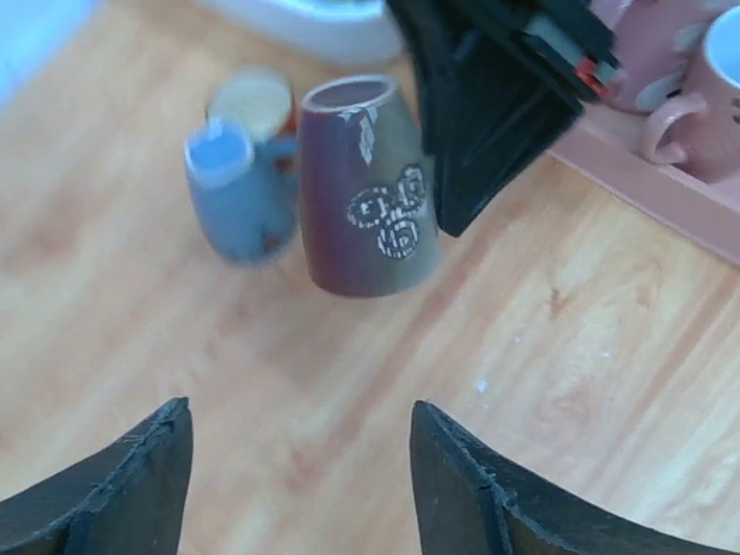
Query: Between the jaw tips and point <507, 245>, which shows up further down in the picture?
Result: The jaw tips are further down in the picture.
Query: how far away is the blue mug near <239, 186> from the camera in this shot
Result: About 38.0 centimeters.
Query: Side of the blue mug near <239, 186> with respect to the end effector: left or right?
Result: Left for the blue mug near <239, 186>.
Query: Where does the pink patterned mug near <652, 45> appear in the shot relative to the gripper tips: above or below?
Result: The pink patterned mug near <652, 45> appears above the gripper tips in the shot.
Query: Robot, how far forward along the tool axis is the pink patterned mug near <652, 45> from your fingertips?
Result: Estimated 28.1 centimeters.
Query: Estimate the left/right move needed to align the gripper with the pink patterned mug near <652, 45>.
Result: Maybe 20.6 centimeters right.
